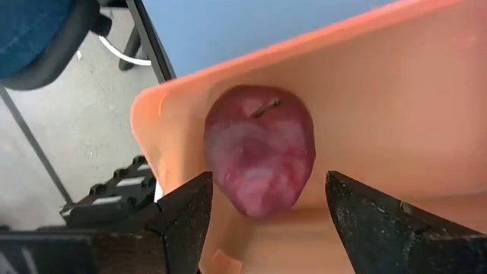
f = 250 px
> The red apple near column 259, row 153 less wide than 0.13 m?
a: No
b: Yes
b
> How distant is the red apple near column 259, row 153 from the orange bin near column 380, row 100?
a: 0.057 m
b: 0.081 m
b
> what depth is the orange bin near column 380, row 100 at
a: 0.147 m
b: 0.314 m
a
